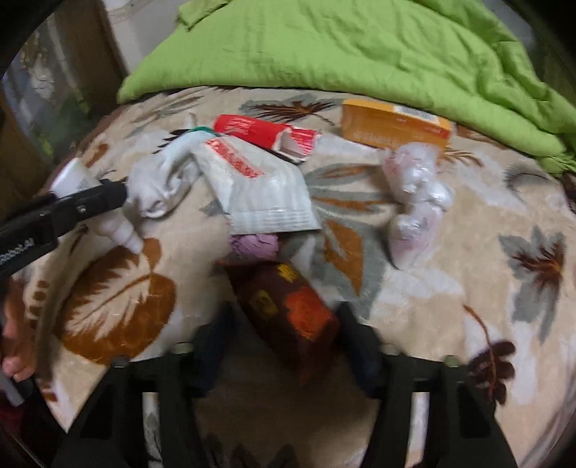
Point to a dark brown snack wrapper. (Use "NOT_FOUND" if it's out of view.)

x=288, y=310

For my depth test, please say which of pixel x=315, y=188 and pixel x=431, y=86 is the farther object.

pixel x=431, y=86

